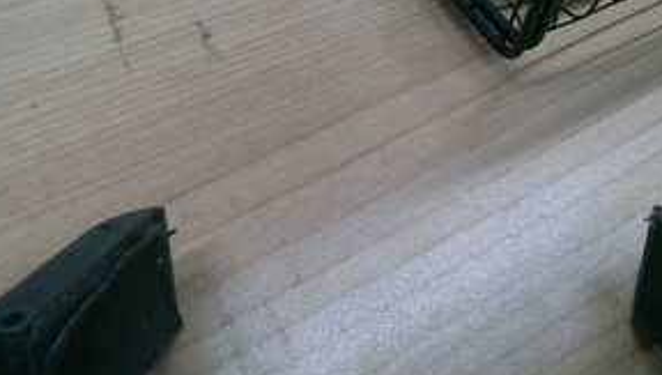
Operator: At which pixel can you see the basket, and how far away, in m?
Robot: (518, 28), 0.113 m
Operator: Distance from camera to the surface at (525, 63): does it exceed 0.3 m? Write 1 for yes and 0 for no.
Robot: 0
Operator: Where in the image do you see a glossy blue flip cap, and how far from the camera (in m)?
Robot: I'd need a view that shows the glossy blue flip cap, and this one doesn't.
